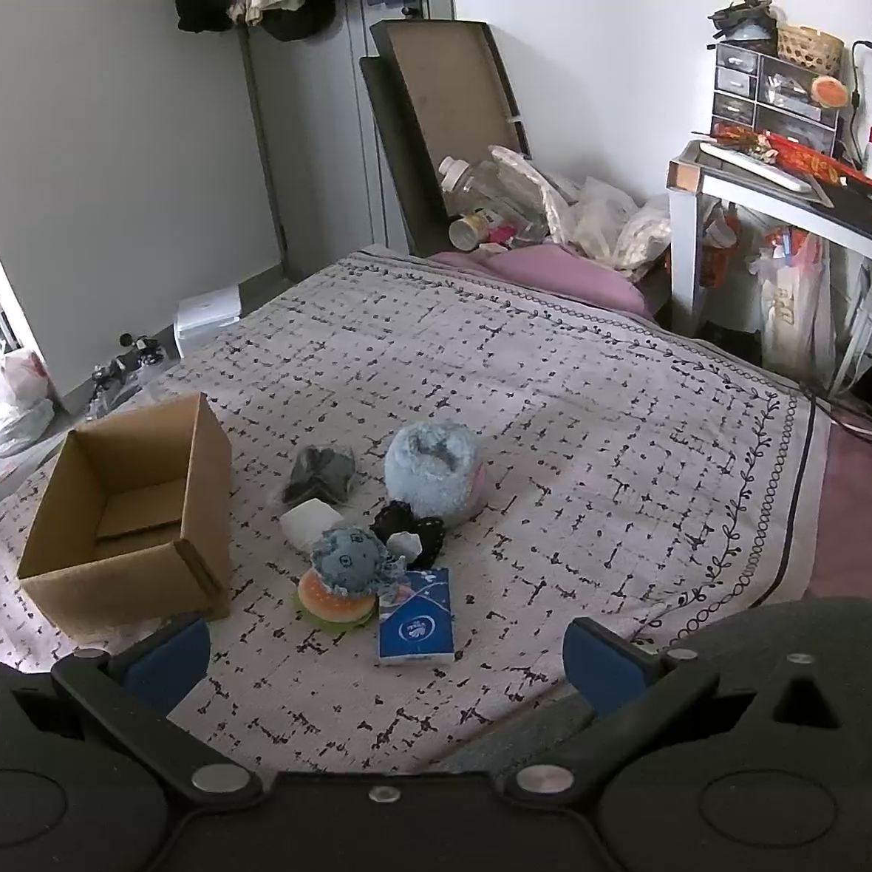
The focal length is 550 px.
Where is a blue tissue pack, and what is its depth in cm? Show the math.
Pixel: (417, 625)
Endpoints: (378, 617), (453, 615)
Apparent span = √((453 - 378)² + (617 - 615)²) = 75 px
True span ≈ 5.2 cm
Distance from the camera = focal length × true span / apparent span = 550 × 5.2 / 75 = 38.1 cm
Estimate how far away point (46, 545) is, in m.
0.405
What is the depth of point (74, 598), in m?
0.370
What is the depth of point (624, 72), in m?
0.771
